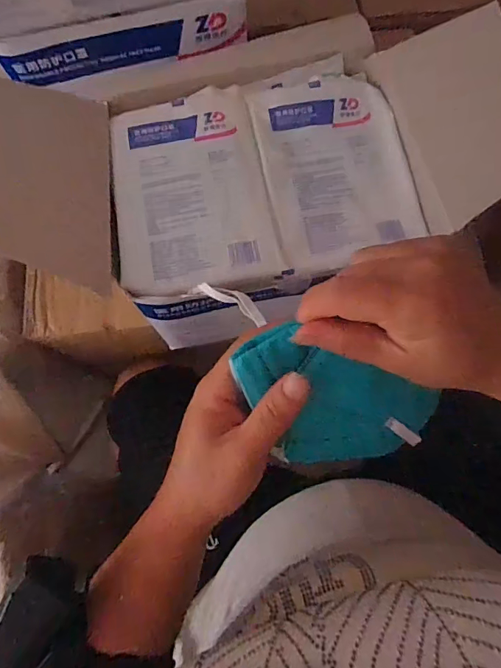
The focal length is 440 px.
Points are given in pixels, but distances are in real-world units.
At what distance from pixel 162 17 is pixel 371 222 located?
0.29 meters

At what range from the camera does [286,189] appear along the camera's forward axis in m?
0.37

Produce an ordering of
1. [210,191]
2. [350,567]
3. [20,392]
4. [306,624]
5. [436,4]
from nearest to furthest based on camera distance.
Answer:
[306,624]
[350,567]
[210,191]
[20,392]
[436,4]

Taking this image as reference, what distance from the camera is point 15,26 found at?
375mm

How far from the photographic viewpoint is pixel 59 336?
20.34 inches

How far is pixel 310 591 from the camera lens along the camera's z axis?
0.987ft

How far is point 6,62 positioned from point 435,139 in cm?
41.7

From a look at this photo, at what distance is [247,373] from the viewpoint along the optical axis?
9.56 inches

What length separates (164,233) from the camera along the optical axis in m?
0.35

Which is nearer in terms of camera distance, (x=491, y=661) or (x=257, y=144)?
(x=491, y=661)

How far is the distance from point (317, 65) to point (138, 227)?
0.23 m

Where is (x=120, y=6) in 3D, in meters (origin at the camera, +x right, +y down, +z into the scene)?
(-0.121, -0.305, 0.377)

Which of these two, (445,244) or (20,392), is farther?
(20,392)

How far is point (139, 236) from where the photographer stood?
34.7 cm

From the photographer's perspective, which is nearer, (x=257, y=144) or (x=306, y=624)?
(x=306, y=624)

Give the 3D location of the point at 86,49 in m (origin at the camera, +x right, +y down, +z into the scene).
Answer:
(-0.167, -0.292, 0.418)

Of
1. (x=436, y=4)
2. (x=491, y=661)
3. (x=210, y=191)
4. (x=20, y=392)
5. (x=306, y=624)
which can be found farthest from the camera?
(x=436, y=4)

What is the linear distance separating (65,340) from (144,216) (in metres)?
0.24

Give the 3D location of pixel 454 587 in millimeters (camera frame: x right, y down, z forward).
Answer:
(106, 129, 245)

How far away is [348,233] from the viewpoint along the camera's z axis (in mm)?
366

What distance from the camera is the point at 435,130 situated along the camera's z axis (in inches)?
14.44

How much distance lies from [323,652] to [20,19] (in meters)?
0.52

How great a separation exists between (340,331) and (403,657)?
0.15 metres
